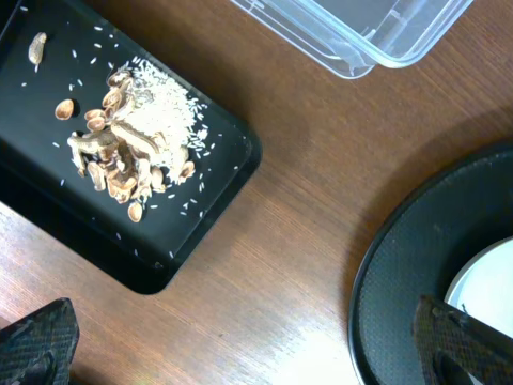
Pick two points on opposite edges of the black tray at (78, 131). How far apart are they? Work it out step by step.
Real size ≈ 18.8 cm
Opposite edges: (22, 214), (137, 45)
Apparent size = sqrt((137 - 22)^2 + (214 - 45)^2) = 204 px
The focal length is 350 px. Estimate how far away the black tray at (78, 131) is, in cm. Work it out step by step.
Depth = focal length * real size / apparent size = 350 * 18.8 / 204 = 32.3 cm
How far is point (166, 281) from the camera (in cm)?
34.0
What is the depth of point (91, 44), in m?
0.32
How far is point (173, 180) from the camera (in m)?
0.34
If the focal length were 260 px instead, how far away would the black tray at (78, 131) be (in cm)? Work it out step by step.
Depth = focal length * real size / apparent size = 260 * 18.8 / 204 = 24.0 cm
